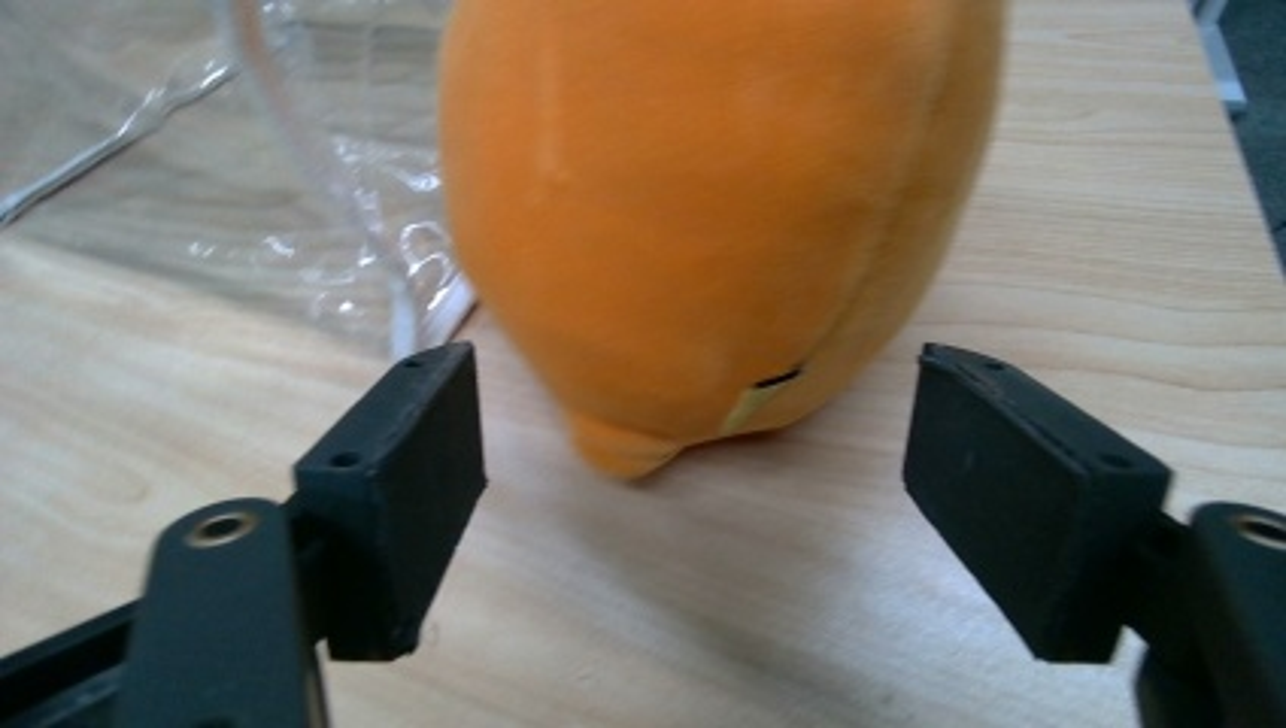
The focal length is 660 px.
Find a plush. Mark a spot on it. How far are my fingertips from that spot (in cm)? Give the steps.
Where the fingertips would meet: at (693, 402), depth ≈ 11.2 cm
Plush: at (714, 213), depth ≈ 9.4 cm
Forward = object depth − fingertip depth = 9.4 − 11.2 = -1.8 cm
Right of the fingertips ≈ 0.1 cm
Down from the fingertips ≈ -2.8 cm
Total distance = √(forward² + right² + down²) = √((-1.8)² + 0.1² + (-2.8)²) = 3.3 cm
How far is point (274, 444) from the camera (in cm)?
18.4
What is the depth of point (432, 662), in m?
0.139
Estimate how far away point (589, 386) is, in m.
0.129
